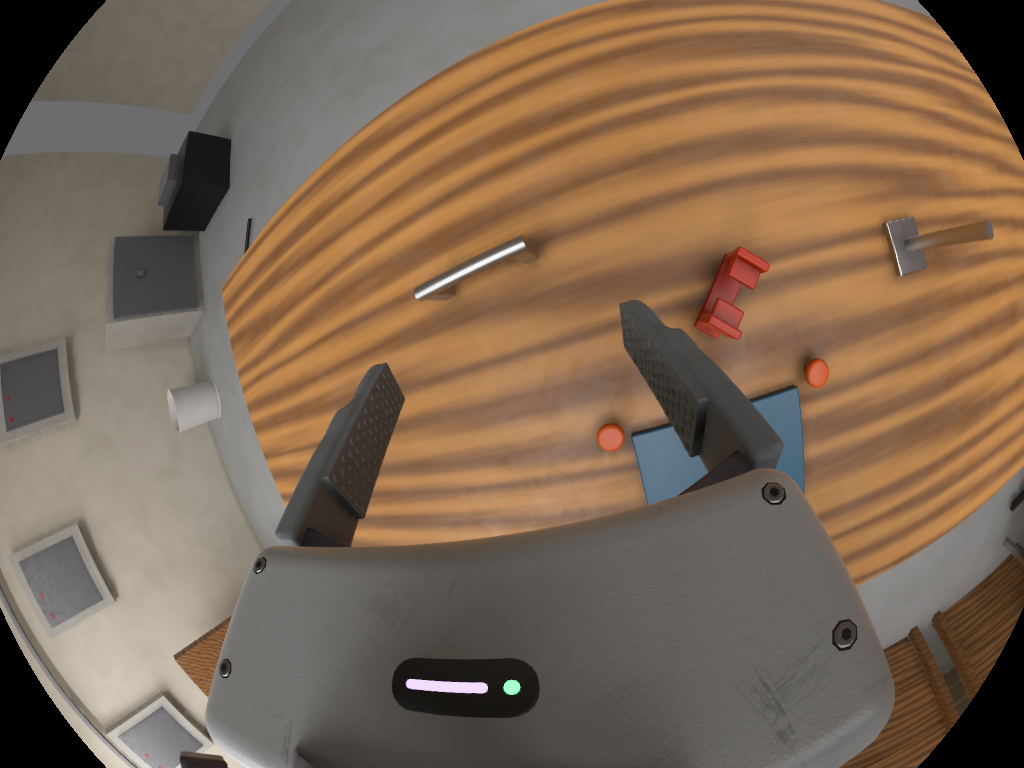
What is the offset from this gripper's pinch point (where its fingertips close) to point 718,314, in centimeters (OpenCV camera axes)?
(16.5, -4.1, 7.9)

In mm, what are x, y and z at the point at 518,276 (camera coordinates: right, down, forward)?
(7, -109, 329)

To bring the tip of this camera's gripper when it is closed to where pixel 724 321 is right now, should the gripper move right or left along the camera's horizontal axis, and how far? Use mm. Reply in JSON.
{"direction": "right", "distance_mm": 164}

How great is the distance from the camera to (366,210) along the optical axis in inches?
14.88

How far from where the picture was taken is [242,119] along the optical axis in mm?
1532

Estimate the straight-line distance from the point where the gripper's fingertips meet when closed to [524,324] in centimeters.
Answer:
19.8

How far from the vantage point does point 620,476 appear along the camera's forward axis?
0.334m

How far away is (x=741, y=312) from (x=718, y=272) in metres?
0.059

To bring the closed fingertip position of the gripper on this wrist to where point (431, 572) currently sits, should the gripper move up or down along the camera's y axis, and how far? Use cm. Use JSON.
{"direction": "down", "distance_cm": 4.1}

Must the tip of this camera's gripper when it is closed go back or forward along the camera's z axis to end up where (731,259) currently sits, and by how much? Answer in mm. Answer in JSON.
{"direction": "forward", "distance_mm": 75}

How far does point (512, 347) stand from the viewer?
0.347 m

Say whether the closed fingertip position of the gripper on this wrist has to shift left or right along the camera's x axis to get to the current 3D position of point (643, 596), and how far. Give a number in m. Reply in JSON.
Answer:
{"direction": "right", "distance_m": 0.020}

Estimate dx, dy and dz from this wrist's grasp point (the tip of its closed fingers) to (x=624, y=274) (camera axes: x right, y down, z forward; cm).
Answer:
(10.9, -9.0, 14.7)

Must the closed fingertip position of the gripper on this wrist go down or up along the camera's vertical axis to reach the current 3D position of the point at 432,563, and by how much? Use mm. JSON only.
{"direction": "down", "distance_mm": 41}

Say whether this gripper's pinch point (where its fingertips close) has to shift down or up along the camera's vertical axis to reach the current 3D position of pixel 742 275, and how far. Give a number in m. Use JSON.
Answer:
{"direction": "up", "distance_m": 0.072}

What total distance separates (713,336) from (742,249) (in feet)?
0.299

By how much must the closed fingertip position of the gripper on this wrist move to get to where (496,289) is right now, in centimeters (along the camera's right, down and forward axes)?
(-1.3, -8.5, 19.5)

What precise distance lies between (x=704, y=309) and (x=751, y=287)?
5.8cm

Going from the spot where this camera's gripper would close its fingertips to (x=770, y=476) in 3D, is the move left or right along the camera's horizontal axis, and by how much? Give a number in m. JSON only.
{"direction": "right", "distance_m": 0.044}

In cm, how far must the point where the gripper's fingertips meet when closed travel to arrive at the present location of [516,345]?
20.1
